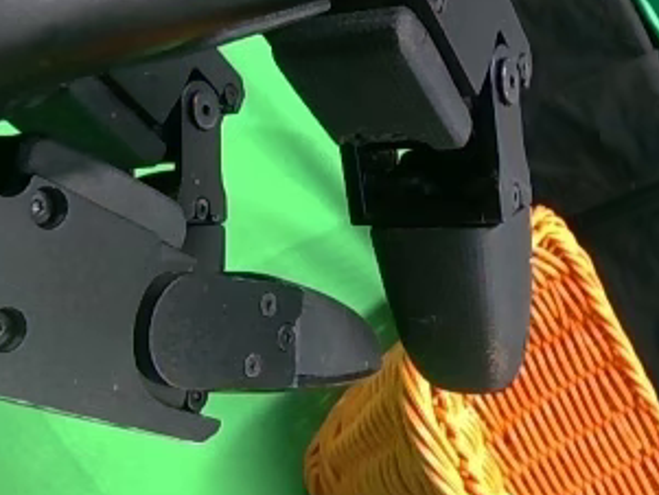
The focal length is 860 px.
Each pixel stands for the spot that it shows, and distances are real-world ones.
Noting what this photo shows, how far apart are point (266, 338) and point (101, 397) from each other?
2.6 cm

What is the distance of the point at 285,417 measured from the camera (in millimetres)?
332

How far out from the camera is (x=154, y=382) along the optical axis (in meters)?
0.104

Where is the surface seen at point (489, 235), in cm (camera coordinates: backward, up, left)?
(-13.1, 0.2, -2.5)

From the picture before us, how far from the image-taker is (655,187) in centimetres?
78.9

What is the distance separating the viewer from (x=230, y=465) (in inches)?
11.92

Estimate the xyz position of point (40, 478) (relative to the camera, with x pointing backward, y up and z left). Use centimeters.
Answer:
(-24.7, -6.4, 8.0)

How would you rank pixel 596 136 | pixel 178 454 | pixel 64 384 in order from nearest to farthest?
pixel 64 384 < pixel 178 454 < pixel 596 136

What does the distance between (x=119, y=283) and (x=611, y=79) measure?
2.508ft

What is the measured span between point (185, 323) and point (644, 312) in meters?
0.822

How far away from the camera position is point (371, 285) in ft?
1.320

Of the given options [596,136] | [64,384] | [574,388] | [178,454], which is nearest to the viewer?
[64,384]

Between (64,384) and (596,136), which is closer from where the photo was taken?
(64,384)

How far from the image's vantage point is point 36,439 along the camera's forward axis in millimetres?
251

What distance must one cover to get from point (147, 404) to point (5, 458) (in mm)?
158

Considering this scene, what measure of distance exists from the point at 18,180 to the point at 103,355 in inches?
0.85

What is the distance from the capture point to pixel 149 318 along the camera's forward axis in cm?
10.1

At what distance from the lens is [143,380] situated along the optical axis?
4.07 inches

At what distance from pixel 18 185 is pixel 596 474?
0.393 meters

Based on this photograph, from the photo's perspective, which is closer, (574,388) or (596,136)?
(574,388)

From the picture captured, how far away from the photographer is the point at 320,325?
12.8 centimetres

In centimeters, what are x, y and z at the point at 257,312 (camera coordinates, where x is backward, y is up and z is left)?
(-11.6, -0.9, 0.9)
